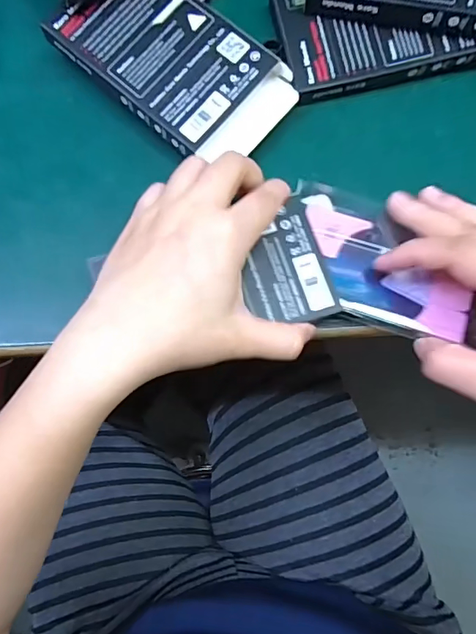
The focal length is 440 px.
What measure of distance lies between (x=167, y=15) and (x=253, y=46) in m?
0.058

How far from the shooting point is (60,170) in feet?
0.971

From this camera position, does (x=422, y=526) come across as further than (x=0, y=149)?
Yes

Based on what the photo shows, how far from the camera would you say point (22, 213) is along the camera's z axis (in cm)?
28.3

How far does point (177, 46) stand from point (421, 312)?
21.9cm

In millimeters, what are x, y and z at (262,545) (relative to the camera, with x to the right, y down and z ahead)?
(20, 218, 404)

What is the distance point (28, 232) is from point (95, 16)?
142mm

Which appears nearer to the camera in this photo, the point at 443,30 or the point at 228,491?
the point at 443,30

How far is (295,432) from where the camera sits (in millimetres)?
411

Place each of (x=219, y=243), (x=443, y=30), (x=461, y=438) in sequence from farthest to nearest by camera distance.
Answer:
(x=461, y=438) > (x=443, y=30) > (x=219, y=243)

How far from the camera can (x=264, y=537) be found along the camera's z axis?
404 millimetres

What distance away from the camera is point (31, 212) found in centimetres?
28.4

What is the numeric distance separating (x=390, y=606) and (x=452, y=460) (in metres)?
0.651

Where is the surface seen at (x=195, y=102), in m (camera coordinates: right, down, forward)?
(-0.030, -0.128, 0.286)

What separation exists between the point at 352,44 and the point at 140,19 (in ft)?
0.440

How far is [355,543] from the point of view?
0.391 metres

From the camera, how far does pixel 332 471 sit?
40.4 centimetres

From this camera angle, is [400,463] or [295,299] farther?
[400,463]

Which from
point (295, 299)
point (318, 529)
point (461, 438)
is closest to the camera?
point (295, 299)

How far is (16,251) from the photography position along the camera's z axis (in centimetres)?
27.4

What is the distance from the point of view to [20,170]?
0.294 m

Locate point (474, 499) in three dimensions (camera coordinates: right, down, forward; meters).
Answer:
(0.460, 0.375, 0.937)

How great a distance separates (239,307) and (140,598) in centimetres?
31.6
